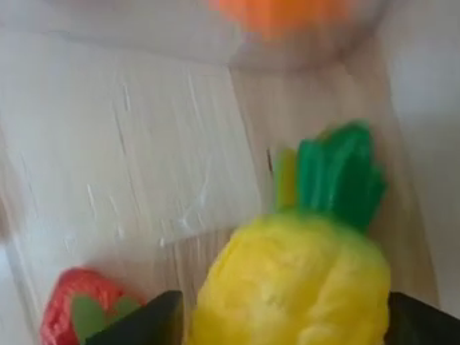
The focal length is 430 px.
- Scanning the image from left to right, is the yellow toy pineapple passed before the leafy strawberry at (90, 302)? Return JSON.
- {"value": "no"}
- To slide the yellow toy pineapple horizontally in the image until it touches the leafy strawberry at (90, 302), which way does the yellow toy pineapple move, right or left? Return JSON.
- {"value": "left"}
